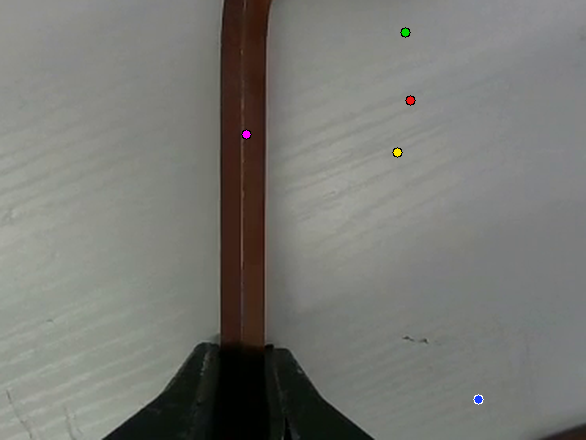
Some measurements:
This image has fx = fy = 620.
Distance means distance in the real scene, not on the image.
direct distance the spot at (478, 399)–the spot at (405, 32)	9.0cm
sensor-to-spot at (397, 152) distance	14.8cm
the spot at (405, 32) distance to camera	14.6cm
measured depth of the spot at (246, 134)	14.0cm
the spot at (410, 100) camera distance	14.8cm
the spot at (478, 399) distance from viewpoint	15.5cm
